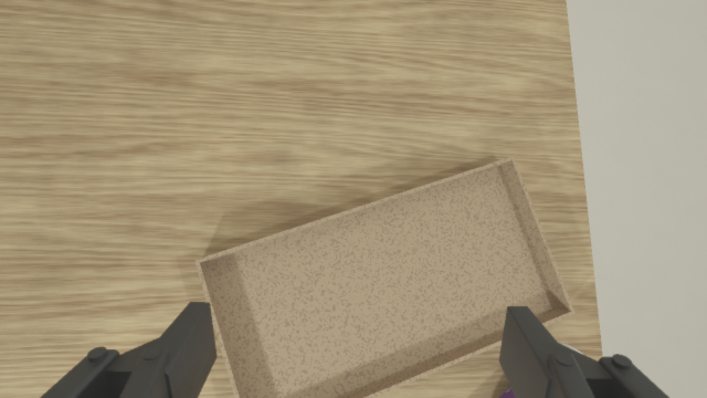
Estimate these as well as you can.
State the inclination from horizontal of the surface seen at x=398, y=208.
0°
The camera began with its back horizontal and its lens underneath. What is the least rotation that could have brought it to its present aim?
12°
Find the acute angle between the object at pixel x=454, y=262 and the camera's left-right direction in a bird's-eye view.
19°
